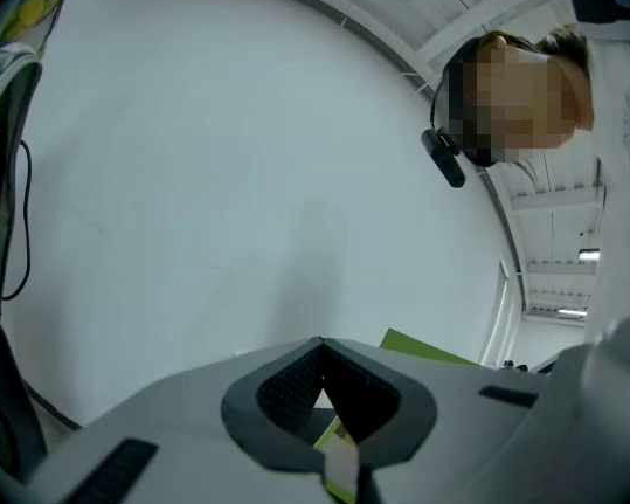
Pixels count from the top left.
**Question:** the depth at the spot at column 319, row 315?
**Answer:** 0.610 metres

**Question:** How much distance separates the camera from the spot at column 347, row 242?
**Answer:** 0.671 metres

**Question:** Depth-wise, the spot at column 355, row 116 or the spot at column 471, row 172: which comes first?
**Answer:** The spot at column 355, row 116

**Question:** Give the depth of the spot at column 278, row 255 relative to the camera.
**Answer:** 0.575 metres

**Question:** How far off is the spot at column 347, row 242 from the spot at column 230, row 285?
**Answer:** 0.440 metres

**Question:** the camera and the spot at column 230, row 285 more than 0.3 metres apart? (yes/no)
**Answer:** Yes

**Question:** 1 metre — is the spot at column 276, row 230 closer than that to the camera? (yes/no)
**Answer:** Yes

